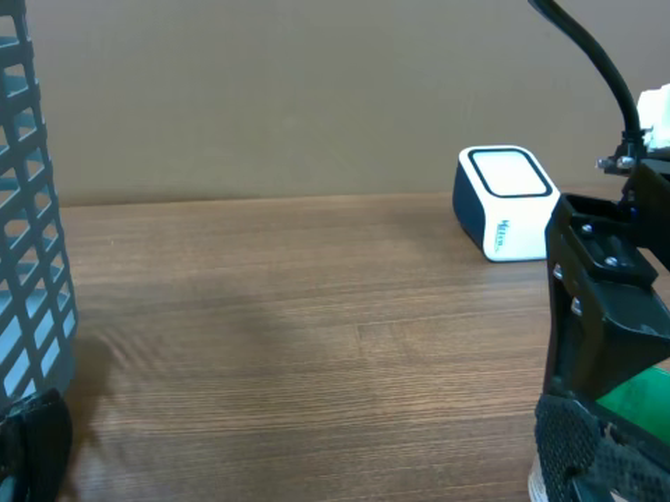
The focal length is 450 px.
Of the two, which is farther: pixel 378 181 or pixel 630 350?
pixel 378 181

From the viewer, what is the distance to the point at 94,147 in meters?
0.56

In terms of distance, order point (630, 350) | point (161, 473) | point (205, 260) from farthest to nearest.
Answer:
point (205, 260), point (161, 473), point (630, 350)

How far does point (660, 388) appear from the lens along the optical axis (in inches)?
8.80

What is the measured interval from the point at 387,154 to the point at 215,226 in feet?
0.81

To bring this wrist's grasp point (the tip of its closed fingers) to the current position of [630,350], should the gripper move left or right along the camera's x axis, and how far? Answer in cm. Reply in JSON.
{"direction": "right", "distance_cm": 9.7}

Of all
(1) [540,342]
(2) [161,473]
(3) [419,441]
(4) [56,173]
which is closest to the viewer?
(2) [161,473]

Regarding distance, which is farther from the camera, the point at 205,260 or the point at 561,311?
the point at 205,260

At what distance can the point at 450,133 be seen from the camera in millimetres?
609

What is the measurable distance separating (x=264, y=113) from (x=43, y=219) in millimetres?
342

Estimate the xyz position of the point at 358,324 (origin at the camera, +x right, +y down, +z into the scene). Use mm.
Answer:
(19, 63, 391)

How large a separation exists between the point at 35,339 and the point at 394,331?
0.26 m

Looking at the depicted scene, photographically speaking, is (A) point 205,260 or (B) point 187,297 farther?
(A) point 205,260

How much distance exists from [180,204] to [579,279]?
524mm

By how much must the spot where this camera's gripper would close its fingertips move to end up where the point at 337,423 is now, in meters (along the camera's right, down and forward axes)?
(0.008, 0.080, 0.206)

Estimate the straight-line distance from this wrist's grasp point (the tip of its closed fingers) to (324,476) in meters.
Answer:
0.20

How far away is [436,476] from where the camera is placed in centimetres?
27.2

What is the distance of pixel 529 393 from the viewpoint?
330 millimetres

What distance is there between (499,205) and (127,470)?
393 mm

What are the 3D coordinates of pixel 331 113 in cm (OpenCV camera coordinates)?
(-0.6, -17.4, 57.5)

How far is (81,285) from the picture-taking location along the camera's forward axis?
425mm

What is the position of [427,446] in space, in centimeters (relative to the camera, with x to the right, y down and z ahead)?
(5.8, 12.4, 28.8)

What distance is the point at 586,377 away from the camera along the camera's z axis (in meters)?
0.16

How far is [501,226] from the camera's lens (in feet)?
1.52

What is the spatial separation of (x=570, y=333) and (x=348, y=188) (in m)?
0.47

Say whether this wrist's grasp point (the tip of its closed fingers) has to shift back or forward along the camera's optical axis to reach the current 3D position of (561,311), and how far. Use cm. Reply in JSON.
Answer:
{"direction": "forward", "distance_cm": 9.7}

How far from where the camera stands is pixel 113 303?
403 millimetres
